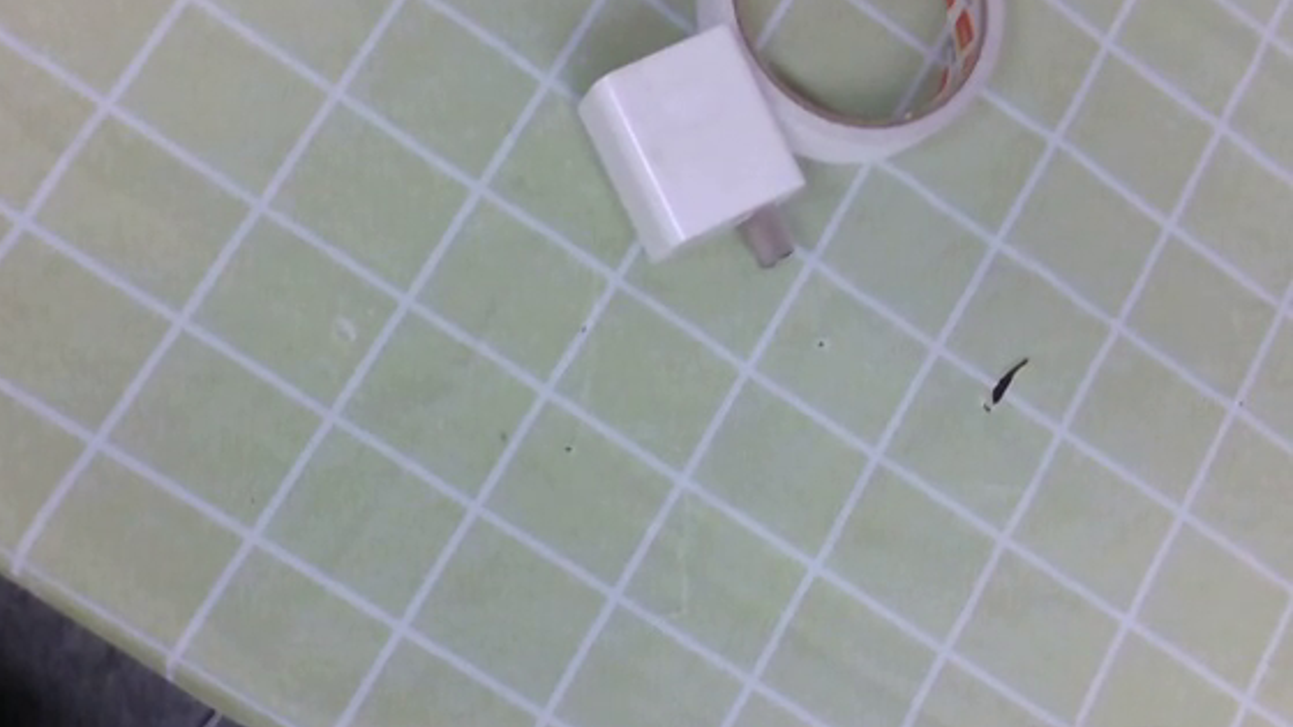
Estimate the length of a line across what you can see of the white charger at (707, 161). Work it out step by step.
Real size ≈ 4.9 cm
Opposite edges: (625, 200), (777, 128)
Apparent size = √((777 - 625)² + (200 - 128)²) = 168 px
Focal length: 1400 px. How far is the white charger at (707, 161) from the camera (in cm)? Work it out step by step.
Distance = focal length · real size / apparent size = 1400 · 4.9 / 168 = 40.8 cm
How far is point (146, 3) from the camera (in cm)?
39.9
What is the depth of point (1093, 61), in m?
0.471
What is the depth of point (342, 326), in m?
0.403
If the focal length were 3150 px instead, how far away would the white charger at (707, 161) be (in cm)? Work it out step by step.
Distance = focal length · real size / apparent size = 3150 · 4.9 / 168 = 91.9 cm
